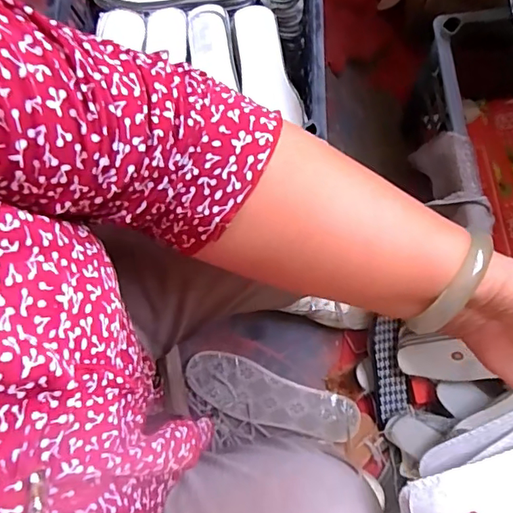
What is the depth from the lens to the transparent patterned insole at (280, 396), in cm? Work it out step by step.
Edges: (184, 377), (360, 418)
Real span across the line of sight: about 27.1 cm
Span in pixels = sqrt((360 - 184)^2 + (418 - 377)^2) = 181 px
Focal length: about 510 px
Distance from the camera = focal length * real span / span in pixels = 510 * 27.1 / 181 = 76.4 cm
